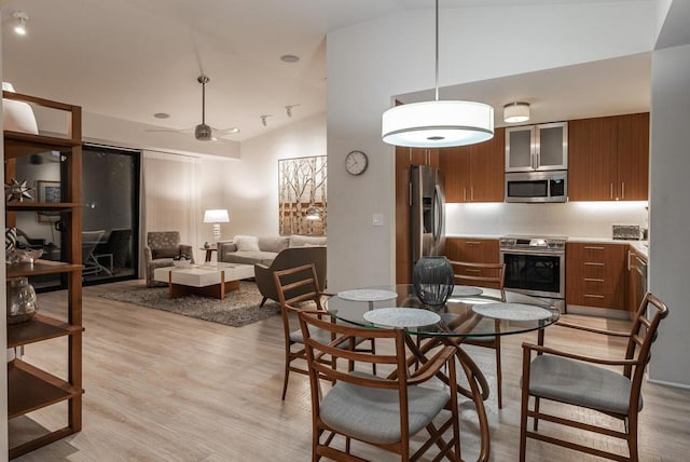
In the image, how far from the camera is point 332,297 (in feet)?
8.98

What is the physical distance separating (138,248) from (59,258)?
4.48 ft

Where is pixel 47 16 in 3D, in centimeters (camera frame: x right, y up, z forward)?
(-283, 204, 408)

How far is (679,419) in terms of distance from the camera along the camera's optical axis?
259 centimetres

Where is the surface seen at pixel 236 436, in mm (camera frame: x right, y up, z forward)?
(-607, -1151, 2404)

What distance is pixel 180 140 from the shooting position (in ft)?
25.9

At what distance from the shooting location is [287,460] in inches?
85.5

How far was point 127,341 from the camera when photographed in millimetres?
4113

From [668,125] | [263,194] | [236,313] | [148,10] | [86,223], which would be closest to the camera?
[668,125]

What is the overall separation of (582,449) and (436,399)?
679mm

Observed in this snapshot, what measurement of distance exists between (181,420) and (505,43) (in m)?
3.68

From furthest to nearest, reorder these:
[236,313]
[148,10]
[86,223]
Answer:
[86,223], [236,313], [148,10]

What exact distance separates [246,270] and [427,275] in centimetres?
449

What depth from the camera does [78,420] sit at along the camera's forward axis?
244 centimetres

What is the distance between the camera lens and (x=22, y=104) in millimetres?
2318

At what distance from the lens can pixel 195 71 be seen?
5.62 m

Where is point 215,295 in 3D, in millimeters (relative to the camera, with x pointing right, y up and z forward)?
(-1834, -906, 6059)

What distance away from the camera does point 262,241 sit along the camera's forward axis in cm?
822

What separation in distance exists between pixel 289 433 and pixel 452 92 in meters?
3.16

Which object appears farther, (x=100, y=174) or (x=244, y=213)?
(x=244, y=213)

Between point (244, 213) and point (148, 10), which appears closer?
point (148, 10)

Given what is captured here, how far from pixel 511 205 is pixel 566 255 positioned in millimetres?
1052

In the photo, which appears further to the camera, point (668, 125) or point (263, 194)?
point (263, 194)
